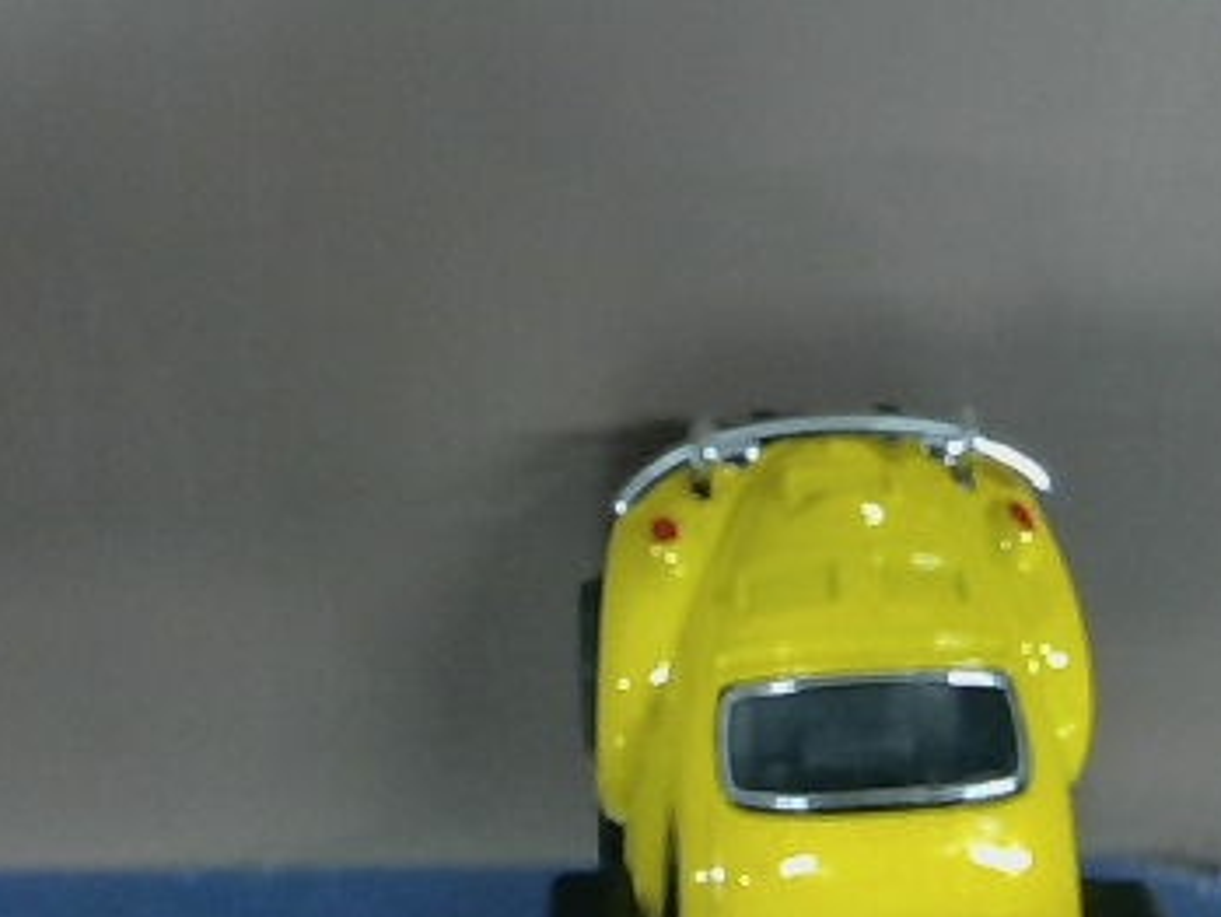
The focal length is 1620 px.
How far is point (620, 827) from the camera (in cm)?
15.2
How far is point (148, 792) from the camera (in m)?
0.18
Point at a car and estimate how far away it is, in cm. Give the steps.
Location: (837, 617)
Edge pixels: (607, 820), (1072, 820)
Size in pixels = 1072 - 607 = 465 px
Real size: about 4.2 cm
Distance = focal length * real size / size in pixels = 1620 * 4.2 / 465 = 14.6 cm
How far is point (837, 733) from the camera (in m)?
0.14
